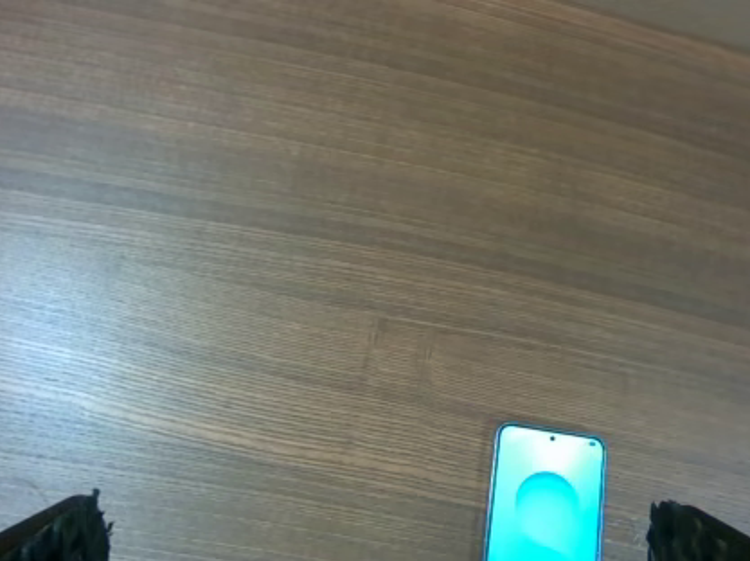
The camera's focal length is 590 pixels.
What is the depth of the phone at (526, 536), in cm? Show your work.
Actual size ≈ 7.0 cm
Endpoints: (486, 534), (599, 542)
Apparent size = sqrt((599 - 486)^2 + (542 - 534)^2) = 113 px
Depth = focal length * actual size / apparent size = 590 * 7.0 / 113 = 36.5 cm
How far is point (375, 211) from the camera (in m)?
0.40
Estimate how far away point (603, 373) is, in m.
0.39
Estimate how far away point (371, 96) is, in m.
0.42
